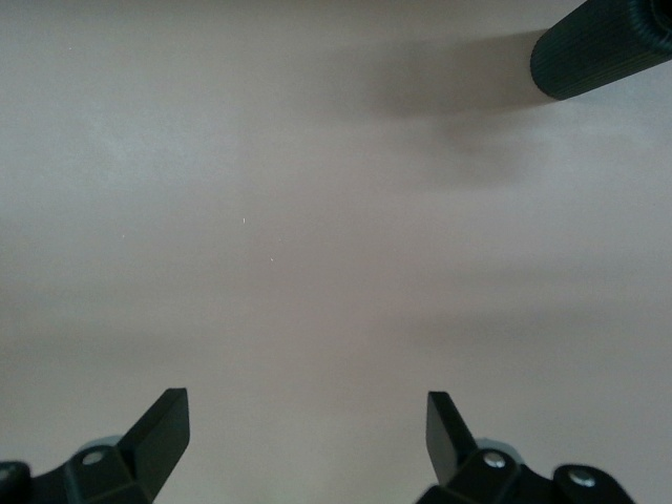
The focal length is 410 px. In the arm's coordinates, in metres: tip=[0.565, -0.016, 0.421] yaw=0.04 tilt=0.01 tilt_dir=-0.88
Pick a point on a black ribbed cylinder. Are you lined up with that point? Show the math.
Black ribbed cylinder: pixel (612, 39)
Going straight down, the gripper lands at: (325, 257)
Error right in the image ≈ 0.280 m
Error up in the image ≈ 0.230 m
Image right, in the arm's axes = (cos(yaw), sin(yaw)) = (cos(0.04), sin(0.04)) = (0.999, 0.040)
Image up, in the arm's axes = (-sin(yaw), cos(yaw)) = (-0.040, 0.999)
Move = error right × image right + error up × image up = 0.280 × (0.999, 0.040) + 0.230 × (-0.040, 0.999) = (0.271, 0.241) m
Target = tip + move = (0.565, -0.016) + (0.271, 0.241) = (0.836, 0.225) m
Length of the move = √(0.271² + 0.241²) = 0.363 m
Lined up (within 0.02 m)? 0.363 ≥ 0.02, so no
